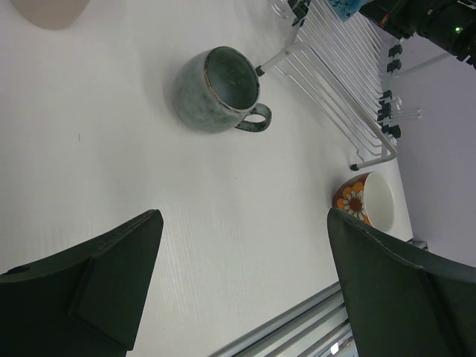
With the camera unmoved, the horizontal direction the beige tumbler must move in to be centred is right.
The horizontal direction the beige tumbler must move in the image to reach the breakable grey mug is right.
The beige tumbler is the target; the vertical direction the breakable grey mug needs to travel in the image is up.
